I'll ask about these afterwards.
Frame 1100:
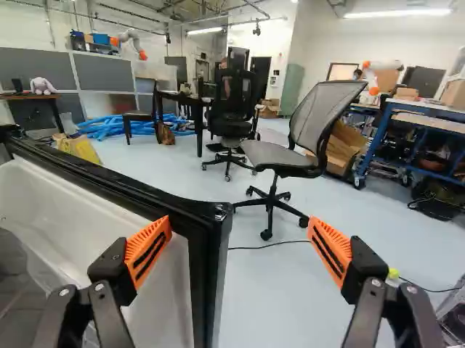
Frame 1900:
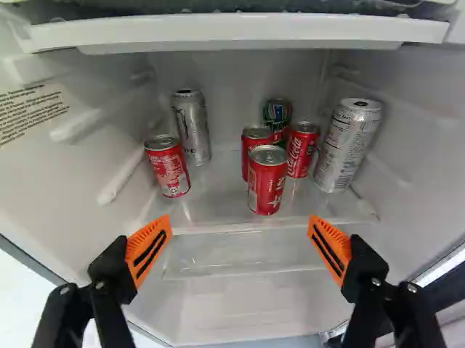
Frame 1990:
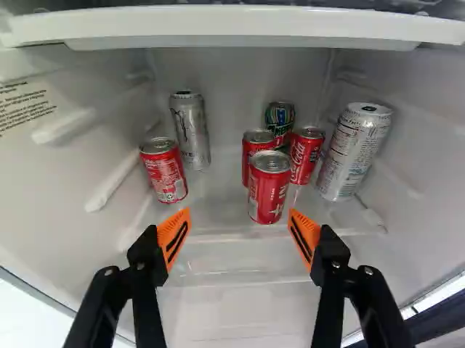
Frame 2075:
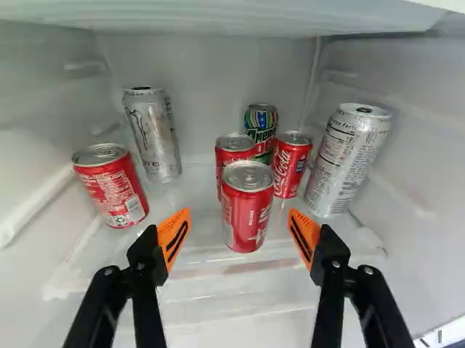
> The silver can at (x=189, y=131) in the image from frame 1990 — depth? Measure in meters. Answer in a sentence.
By my estimate, the silver can at (x=189, y=131) in the image from frame 1990 is 0.33 m from the camera.
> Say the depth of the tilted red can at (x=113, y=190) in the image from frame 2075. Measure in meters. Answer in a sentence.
The z-distance from the camera to the tilted red can at (x=113, y=190) in the image from frame 2075 is 0.20 m.
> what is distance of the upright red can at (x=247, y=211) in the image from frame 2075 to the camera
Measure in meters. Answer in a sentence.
The photo places the upright red can at (x=247, y=211) in the image from frame 2075 at a depth of 0.17 m.
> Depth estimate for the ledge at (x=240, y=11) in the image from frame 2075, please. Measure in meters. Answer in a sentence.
Measured from the camera, the ledge at (x=240, y=11) in the image from frame 2075 is 0.10 m away.
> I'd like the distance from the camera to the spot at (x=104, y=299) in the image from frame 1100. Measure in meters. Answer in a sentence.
Along the camera's viewing axis, the spot at (x=104, y=299) in the image from frame 1100 is 0.09 m out.
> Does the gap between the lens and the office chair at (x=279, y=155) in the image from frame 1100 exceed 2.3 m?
no
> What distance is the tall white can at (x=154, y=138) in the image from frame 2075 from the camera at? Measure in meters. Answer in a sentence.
The distance between the lens and the tall white can at (x=154, y=138) in the image from frame 2075 is 0.27 m.
